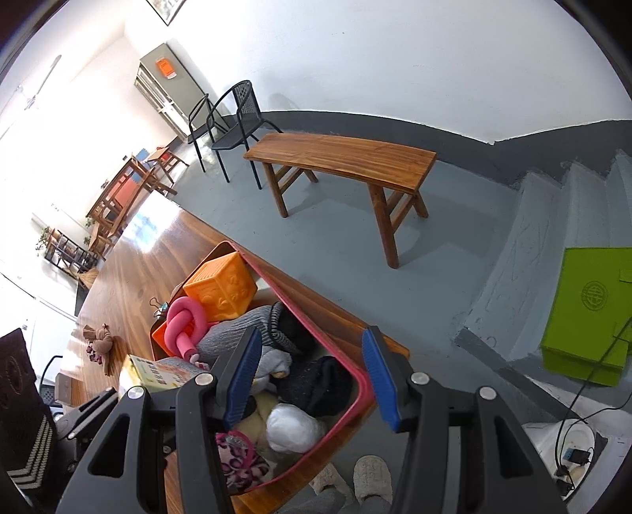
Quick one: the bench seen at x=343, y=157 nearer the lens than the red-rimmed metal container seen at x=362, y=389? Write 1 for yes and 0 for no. 0
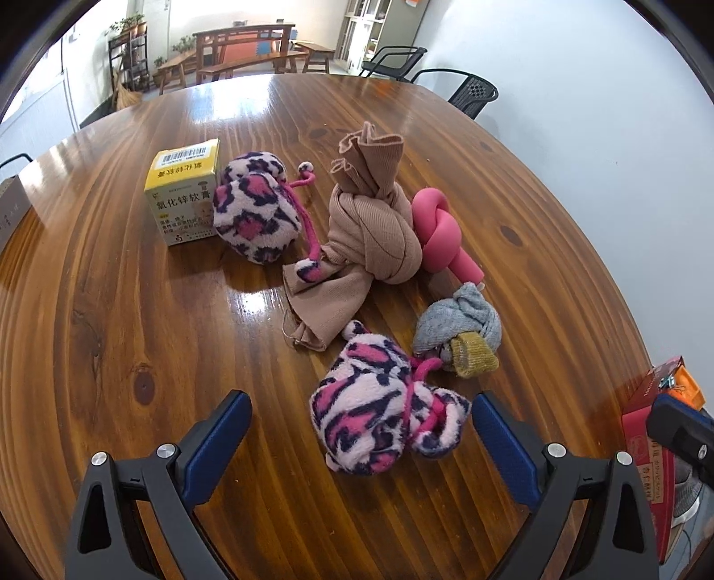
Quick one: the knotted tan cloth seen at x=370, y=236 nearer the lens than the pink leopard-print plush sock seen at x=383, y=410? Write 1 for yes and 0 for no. 0
